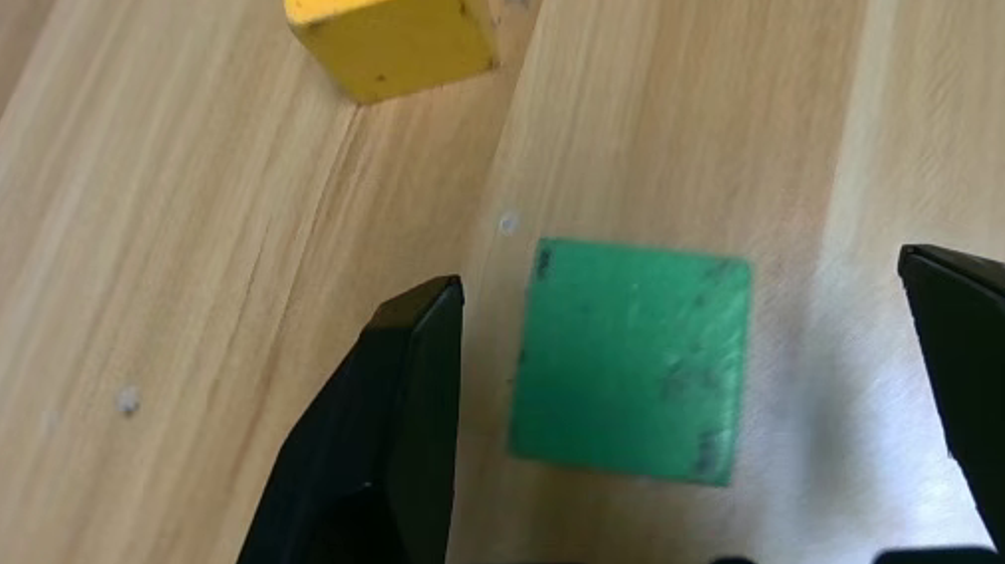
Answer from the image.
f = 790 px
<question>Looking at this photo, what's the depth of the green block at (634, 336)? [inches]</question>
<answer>roughly 6.8in</answer>
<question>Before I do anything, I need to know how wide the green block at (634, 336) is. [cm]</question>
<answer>roughly 4.8cm</answer>
